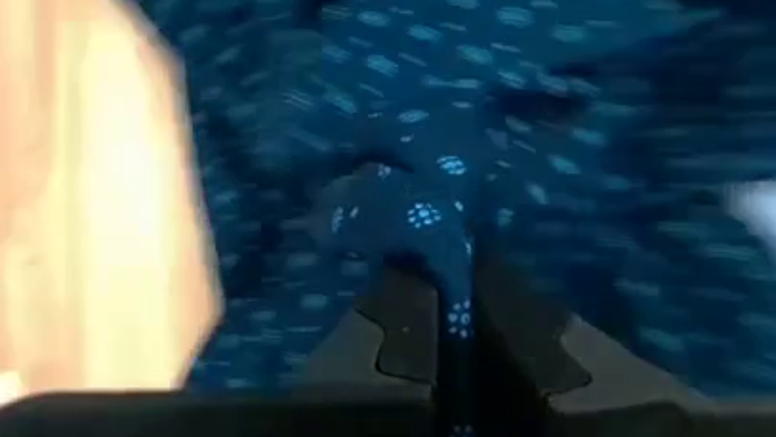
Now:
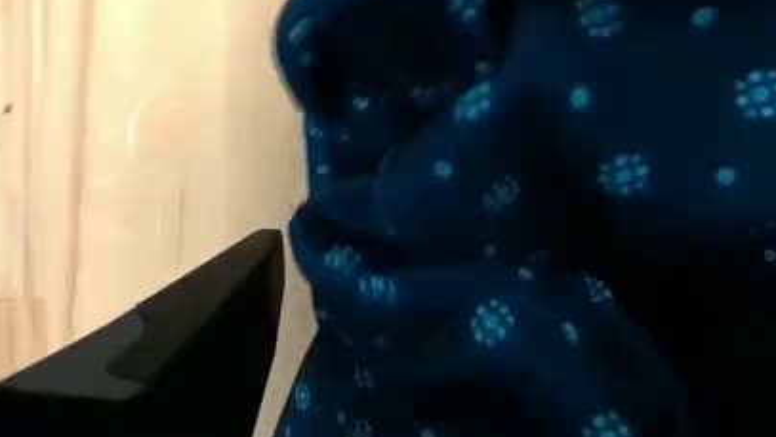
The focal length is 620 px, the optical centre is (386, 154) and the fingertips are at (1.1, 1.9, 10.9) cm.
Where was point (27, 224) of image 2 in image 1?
[48, 324]
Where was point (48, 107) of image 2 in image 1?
[56, 259]
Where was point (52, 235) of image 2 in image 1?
[63, 329]
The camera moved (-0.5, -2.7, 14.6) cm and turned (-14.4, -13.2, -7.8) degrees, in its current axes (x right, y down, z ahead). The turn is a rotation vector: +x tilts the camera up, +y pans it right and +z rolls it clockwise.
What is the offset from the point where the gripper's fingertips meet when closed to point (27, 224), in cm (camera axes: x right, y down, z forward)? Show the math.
Same point in image 1: (48, 324)
Lens distortion: small
Corrected for the turn = (48, 324) rotated by (14.4, 13.2, 7.8) degrees = (214, 124)
Parallax in x = 214 − 27 = 187 px
Pixels from centre = 214 − 386 = -172 px
Depth = (focal length × move right − pixels from centre × move ahead) ÷ parallax = (620 × (-0.5) − (-172) × 14.6) ÷ 187 = (-310 − (-2511.2)) ÷ 187 = 2201.2 ÷ 187 = 11.8 cm
Right of the camera = (x − centre x) × depth ÷ focal length = (27 − 386) × 11.8 ÷ 620 = -6.8 cm
Down from the camera = (y − centre y) × depth ÷ focal length = (224 − 154) × 11.8 ÷ 620 = 1.3 cm
From the fingertips = (right, down, depth) − fingertips = (-6.8, 1.3, 11.8) − (1.1, 1.9, 10.9) = (-7.9, -0.6, 0.9) cm
If I closed now, would that point be between the fingertips? no
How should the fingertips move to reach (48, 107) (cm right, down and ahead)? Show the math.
Same point in image 1: (56, 259)
Lens distortion: small
Corrected for the turn = (56, 259) rotated by (14.4, 13.2, 7.8) degrees = (223, 67)
Parallax in x = 223 − 48 = 175 px
Pixels from centre = 223 − 386 = -163 px
Depth = (focal length × move right − pixels from centre × move ahead) ÷ parallax = (620 × (-0.5) − (-163) × 14.6) ÷ 175 = (-310 − (-2379.8)) ÷ 175 = 2069.8 ÷ 175 = 11.8 cm
Right of the camera = (x − centre x) × depth ÷ focal length = (48 − 386) × 11.8 ÷ 620 = -6.4 cm
Down from the camera = (y − centre y) × depth ÷ focal length = (107 − 154) × 11.8 ÷ 620 = -0.9 cm
From the fingertips = (right, down, depth) − fingertips = (-6.4, -0.9, 11.8) − (1.1, 1.9, 10.9) = (-7.5, -2.8, 0.9) cm
If I closed now, would that point be between the fingertips? no
